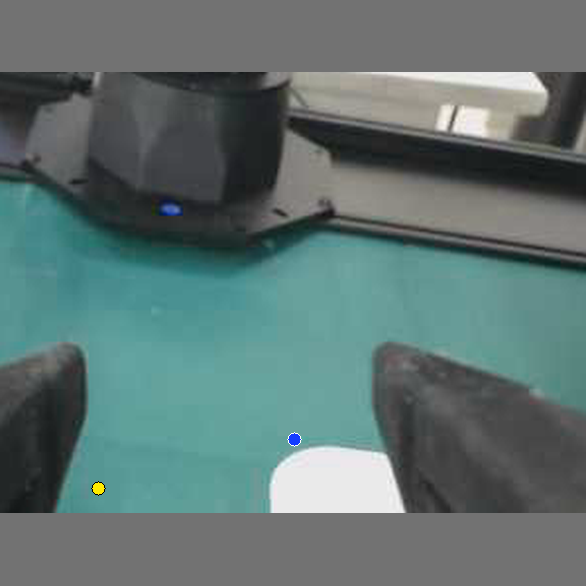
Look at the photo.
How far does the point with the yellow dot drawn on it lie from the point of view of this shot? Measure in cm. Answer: 57.5cm.
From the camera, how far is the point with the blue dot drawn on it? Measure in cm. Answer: 63.5cm.
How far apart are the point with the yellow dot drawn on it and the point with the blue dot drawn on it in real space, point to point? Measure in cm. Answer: 10.8cm.
